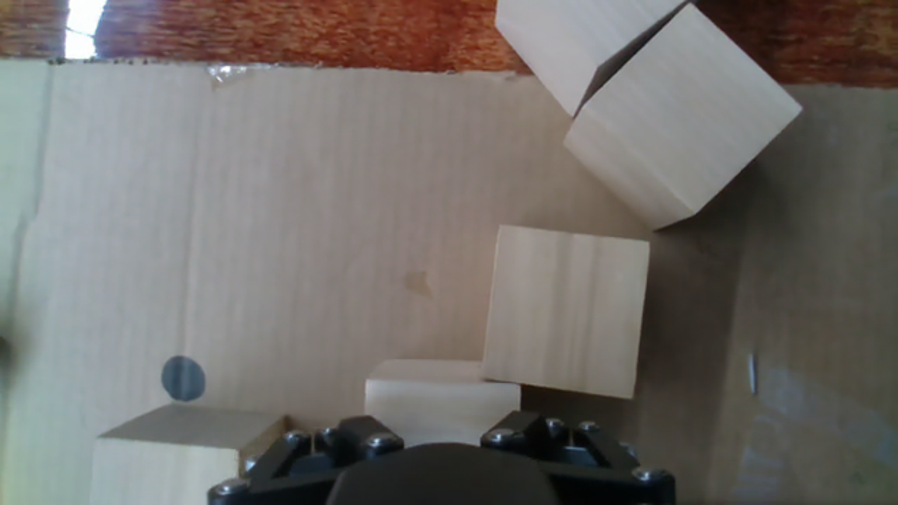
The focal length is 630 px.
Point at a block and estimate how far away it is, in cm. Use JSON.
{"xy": [691, 110], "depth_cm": 24.7}
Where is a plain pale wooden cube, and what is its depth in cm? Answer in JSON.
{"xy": [431, 399], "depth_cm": 23.9}
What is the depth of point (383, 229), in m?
0.310
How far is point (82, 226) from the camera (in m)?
0.317
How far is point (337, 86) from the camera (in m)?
0.316
